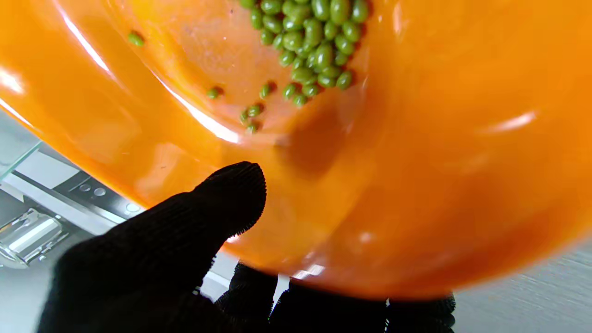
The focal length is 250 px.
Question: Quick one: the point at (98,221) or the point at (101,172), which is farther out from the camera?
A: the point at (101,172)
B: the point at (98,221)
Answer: B

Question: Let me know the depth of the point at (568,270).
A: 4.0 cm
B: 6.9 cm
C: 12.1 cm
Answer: C

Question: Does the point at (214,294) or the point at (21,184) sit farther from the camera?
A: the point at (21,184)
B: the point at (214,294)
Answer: A

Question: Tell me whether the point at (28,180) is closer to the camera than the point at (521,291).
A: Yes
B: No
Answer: B

